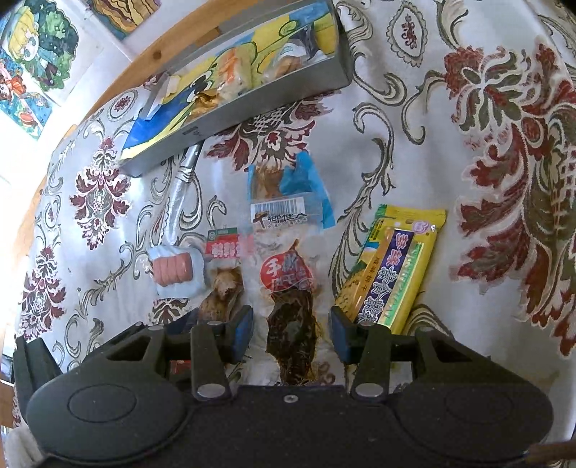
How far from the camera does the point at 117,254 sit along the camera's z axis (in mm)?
358

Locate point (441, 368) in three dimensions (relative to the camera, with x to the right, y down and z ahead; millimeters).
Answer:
(41, 33, 61)

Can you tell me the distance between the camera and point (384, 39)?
0.198 m

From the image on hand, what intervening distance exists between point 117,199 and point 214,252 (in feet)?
0.791

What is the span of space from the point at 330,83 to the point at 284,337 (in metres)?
0.222

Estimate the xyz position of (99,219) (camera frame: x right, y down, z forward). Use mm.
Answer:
(-332, -50, 380)

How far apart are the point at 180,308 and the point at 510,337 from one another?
31.0cm

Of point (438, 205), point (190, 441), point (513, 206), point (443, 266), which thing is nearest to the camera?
point (190, 441)

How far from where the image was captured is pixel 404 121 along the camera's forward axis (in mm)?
197

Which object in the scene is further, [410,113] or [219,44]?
[219,44]

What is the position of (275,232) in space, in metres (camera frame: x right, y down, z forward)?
(-0.015, -0.015, 0.252)

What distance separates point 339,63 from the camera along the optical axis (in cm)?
19.5

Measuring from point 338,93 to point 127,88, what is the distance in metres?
0.507

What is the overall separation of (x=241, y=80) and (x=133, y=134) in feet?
0.774

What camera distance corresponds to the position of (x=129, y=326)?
313mm

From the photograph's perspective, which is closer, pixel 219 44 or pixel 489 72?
pixel 489 72

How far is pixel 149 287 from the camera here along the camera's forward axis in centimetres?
32.6

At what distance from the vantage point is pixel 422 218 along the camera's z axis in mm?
168

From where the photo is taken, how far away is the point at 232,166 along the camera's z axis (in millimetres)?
274

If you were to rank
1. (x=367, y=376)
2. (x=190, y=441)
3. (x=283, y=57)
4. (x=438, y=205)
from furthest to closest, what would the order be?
(x=283, y=57) > (x=438, y=205) > (x=367, y=376) > (x=190, y=441)

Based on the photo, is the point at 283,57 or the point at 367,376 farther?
the point at 283,57

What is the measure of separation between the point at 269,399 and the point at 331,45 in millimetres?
355

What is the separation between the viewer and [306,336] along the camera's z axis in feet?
0.413
